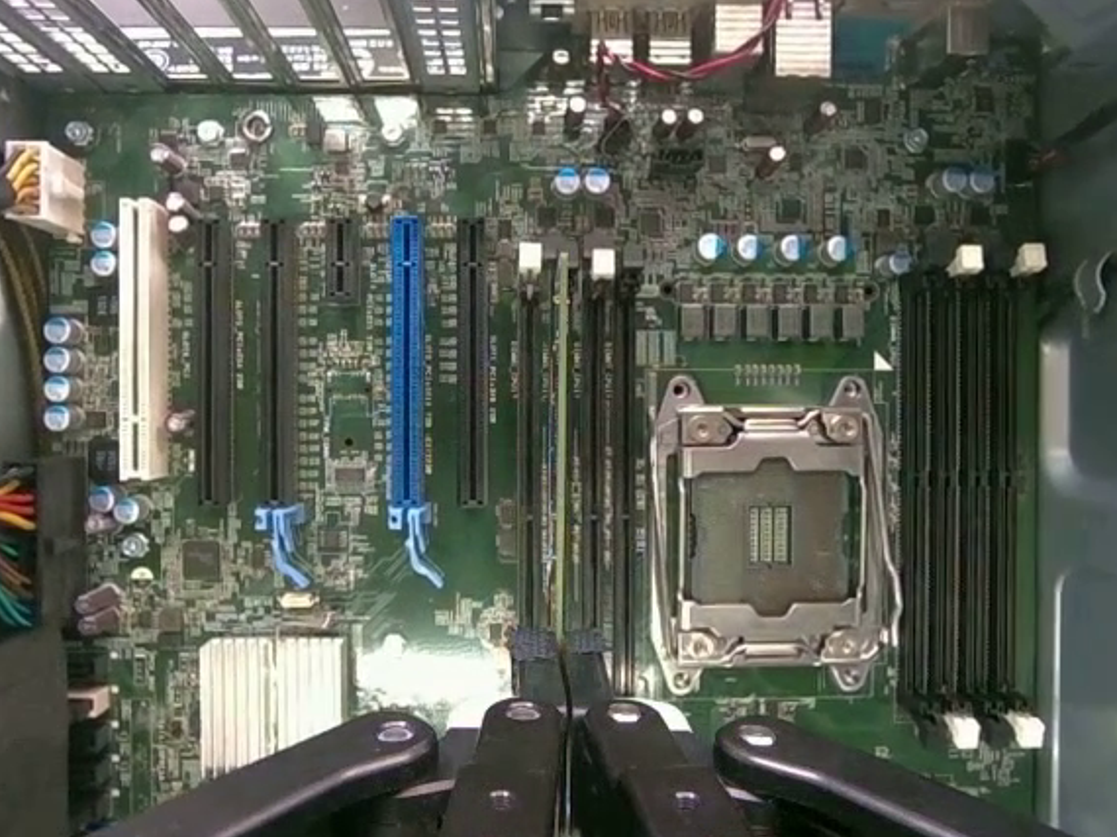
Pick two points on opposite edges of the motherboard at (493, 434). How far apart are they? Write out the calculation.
Physical size: about 32.1 cm
Opposite edges: (52, 437), (1033, 431)
Apparent size = sqrt((1033 - 52)^2 + (437 - 431)^2) = 981 px
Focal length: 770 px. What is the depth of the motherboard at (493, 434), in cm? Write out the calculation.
Depth = focal length * physical size / apparent size = 770 * 32.1 / 981 = 25.2 cm
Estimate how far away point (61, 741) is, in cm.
22.1
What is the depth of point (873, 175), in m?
0.254
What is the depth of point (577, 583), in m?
0.249
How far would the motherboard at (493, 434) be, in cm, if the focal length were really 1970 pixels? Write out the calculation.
Depth = focal length * physical size / apparent size = 1970 * 32.1 / 981 = 64.5 cm
